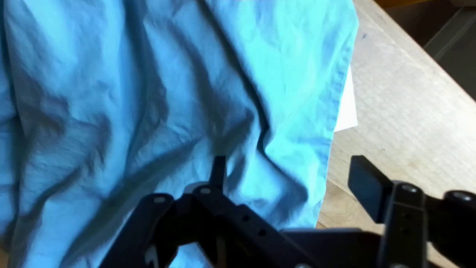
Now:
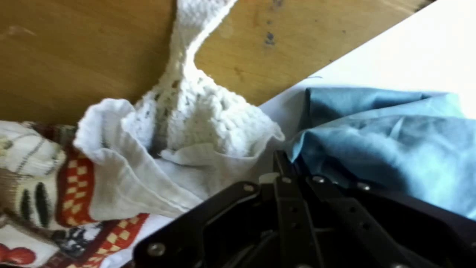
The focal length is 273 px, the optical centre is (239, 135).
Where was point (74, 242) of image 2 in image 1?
out of view
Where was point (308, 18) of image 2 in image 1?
out of view
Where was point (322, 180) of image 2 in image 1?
on the gripper
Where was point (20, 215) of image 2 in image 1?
out of view
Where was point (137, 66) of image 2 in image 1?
out of view
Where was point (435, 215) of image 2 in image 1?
on the gripper
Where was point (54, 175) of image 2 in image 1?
out of view
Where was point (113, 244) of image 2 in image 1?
out of view
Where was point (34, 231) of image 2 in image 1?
out of view
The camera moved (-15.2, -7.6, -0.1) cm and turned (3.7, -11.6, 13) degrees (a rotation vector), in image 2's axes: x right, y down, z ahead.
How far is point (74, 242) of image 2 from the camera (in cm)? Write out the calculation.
Same point in image 1: out of view, so can't triangulate
Depth by eye: about 21.6 cm
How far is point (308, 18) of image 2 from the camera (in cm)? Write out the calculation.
Same point in image 1: out of view, so can't triangulate
Depth by eye: about 21.4 cm
